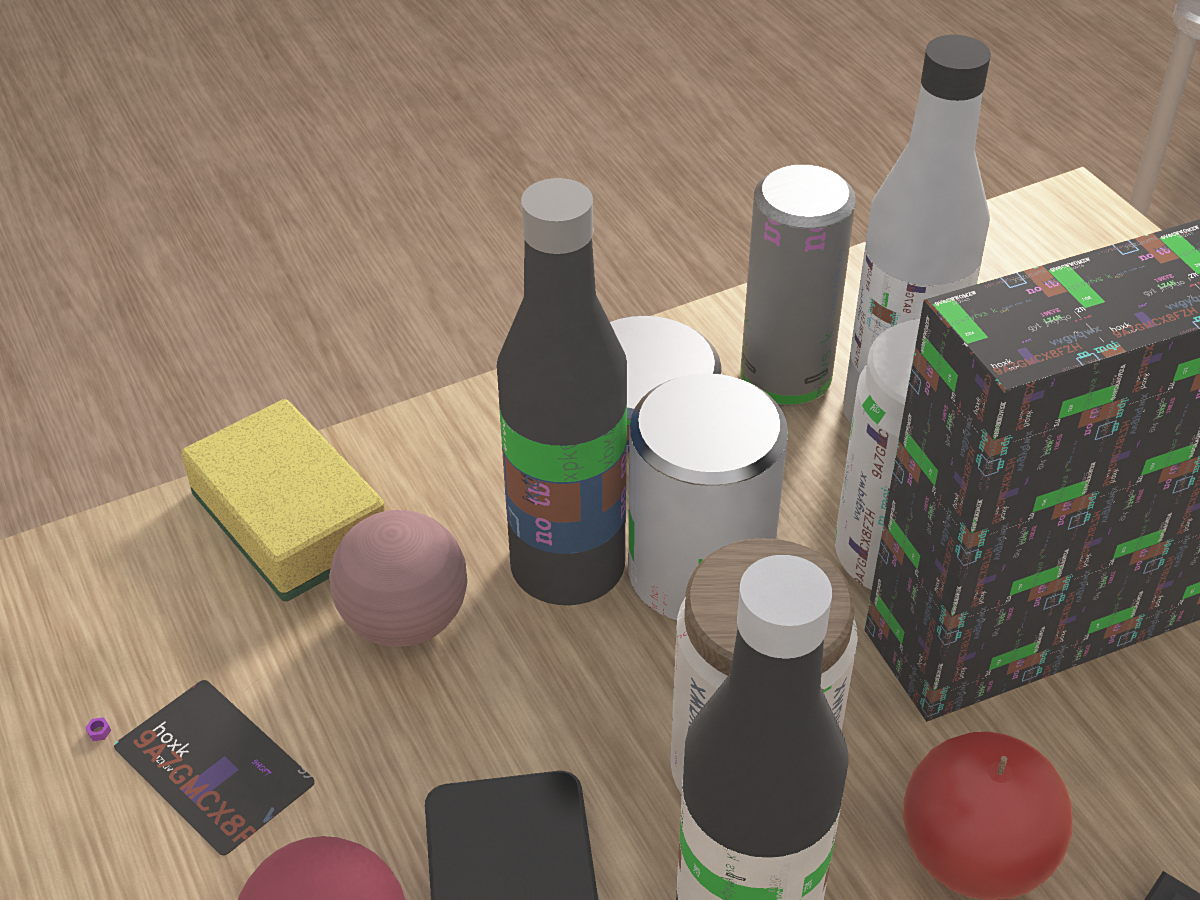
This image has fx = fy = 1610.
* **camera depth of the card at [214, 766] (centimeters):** 75
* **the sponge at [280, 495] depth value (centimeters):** 82
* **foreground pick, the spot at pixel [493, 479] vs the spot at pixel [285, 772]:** spot at pixel [285, 772]
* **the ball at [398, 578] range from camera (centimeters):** 75
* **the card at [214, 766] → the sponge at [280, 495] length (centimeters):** 15
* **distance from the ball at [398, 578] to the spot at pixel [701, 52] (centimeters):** 220
